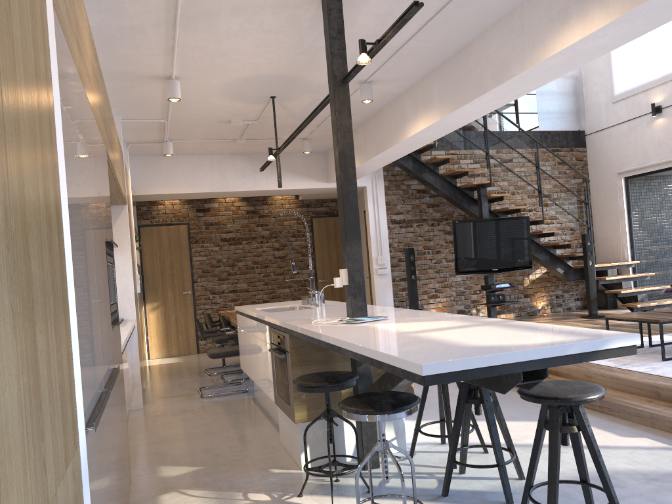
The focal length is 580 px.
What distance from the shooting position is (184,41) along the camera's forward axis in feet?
13.3

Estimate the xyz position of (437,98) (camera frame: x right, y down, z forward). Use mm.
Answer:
(883, -1412, 5065)

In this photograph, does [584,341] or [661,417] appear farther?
[661,417]

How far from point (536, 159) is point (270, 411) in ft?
17.9

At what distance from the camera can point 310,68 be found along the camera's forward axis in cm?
480

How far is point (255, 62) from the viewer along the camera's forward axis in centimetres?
456

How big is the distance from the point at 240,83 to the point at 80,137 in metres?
3.23

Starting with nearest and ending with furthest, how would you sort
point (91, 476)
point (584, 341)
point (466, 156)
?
1. point (91, 476)
2. point (584, 341)
3. point (466, 156)

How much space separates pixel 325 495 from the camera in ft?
10.3

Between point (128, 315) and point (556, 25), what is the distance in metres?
4.44

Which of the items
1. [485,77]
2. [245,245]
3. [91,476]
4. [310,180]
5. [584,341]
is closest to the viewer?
[91,476]

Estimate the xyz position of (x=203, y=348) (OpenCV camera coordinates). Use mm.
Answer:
(-2156, 1425, 9442)

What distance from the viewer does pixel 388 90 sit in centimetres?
557

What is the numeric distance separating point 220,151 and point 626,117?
20.0 ft

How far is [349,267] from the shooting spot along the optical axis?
11.4 ft

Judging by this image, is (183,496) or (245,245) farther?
(245,245)

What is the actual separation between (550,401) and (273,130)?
5.18 meters

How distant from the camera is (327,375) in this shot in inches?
124

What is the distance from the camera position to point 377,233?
850 centimetres

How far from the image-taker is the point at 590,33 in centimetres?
330

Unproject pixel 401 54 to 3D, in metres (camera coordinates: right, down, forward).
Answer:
(0.52, -1.65, 4.65)

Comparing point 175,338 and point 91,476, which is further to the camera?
point 175,338

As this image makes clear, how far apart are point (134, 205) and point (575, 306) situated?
7.24 metres
